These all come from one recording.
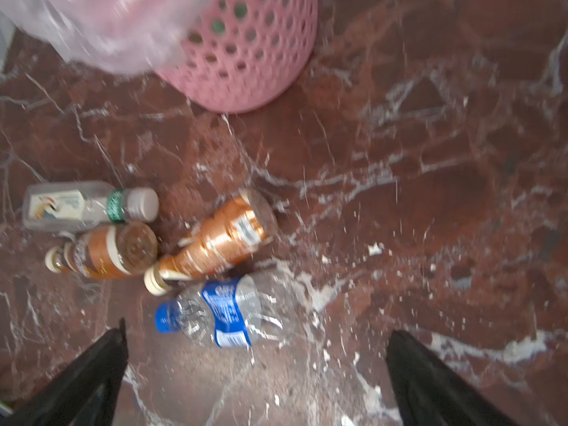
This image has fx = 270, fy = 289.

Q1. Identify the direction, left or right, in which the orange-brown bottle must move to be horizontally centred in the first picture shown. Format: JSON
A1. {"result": "right"}

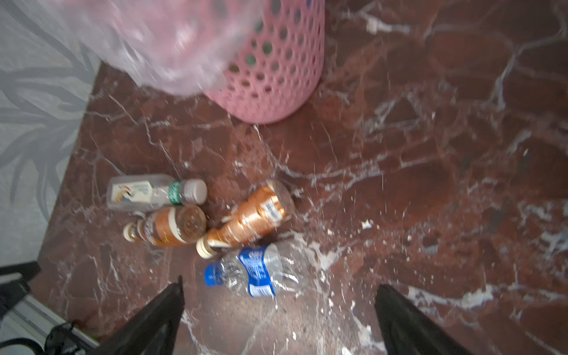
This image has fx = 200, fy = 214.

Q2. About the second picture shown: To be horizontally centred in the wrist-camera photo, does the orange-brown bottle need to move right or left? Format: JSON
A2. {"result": "right"}

